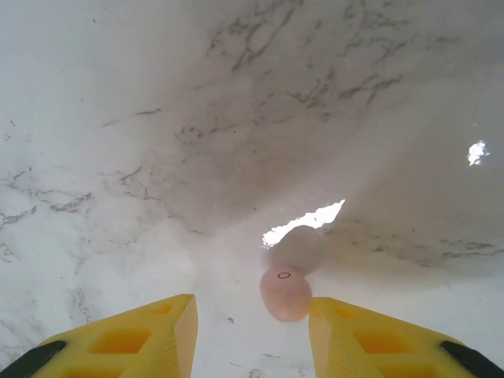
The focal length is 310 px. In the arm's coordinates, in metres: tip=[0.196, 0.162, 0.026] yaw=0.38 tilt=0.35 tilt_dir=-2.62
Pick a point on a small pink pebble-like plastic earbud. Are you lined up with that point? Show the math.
Small pink pebble-like plastic earbud: pixel (286, 291)
Spot straight below the gripper: (272, 268)
Error right in the picture: about 0.007 m
Error up in the picture: about -0.005 m
Picture right, in the arm's axes = (cos(yaw), sin(yaw)) = (cos(0.38), sin(0.38)) = (0.929, 0.371)
Picture up, in the arm's axes = (-sin(yaw), cos(yaw)) = (-0.371, 0.929)
Move = error right * picture right + error up * picture up = 0.007 * (0.929, 0.371) + (-0.005) * (-0.371, 0.929) = (0.008, -0.002) m
New position = tip + move = (0.196, 0.162) + (0.008, -0.002) = (0.204, 0.160) m
Distance to move = sqrt(0.008^2 + (-0.002)^2) = 0.008 m
Lined up (within 0.02 m)? 0.008 < 0.02, so yes
